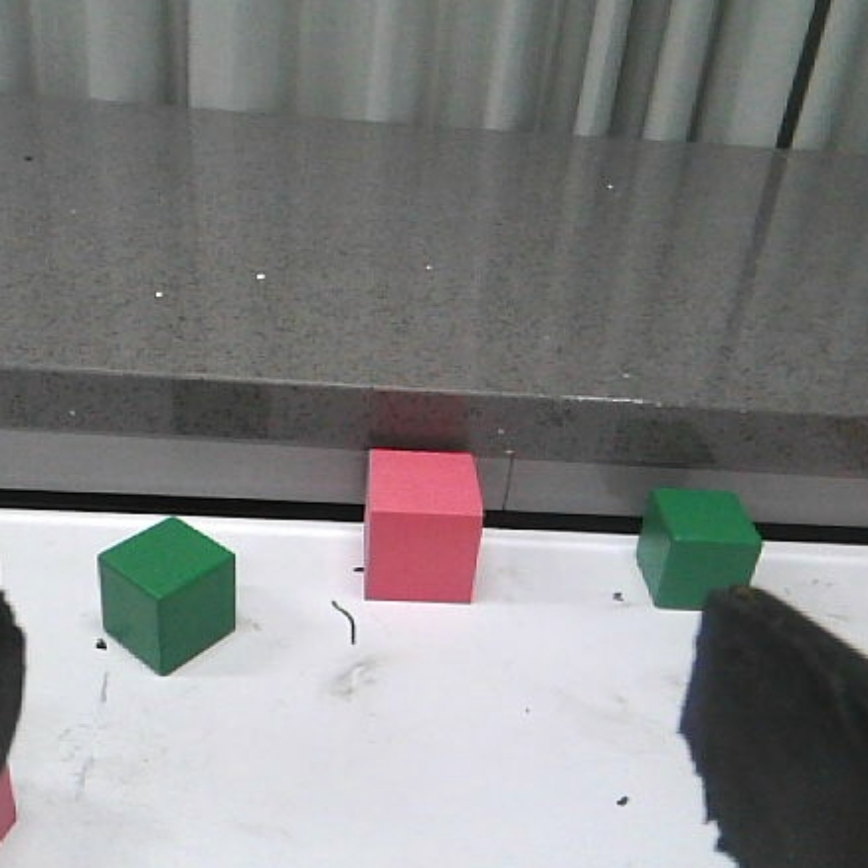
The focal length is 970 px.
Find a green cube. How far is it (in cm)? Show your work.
Location: (167, 582)
Edge pixels: (104, 627), (233, 563)
Span in pixels = √((233 - 104)² + (627 - 563)²) = 144 px
Real span ≈ 7.3 cm
Depth = focal length · real span / span in pixels = 970 · 7.3 / 144 = 49.2 cm
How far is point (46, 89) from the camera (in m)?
1.087
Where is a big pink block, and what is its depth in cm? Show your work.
Location: (422, 493)
Edge pixels: (421, 599), (426, 453)
Span in pixels = √((426 - 421)² + (599 - 453)²) = 146 px
Real span ≈ 8.0 cm
Depth = focal length · real span / span in pixels = 970 · 8.0 / 146 = 53.2 cm
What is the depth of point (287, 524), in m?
0.579
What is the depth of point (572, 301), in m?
0.665
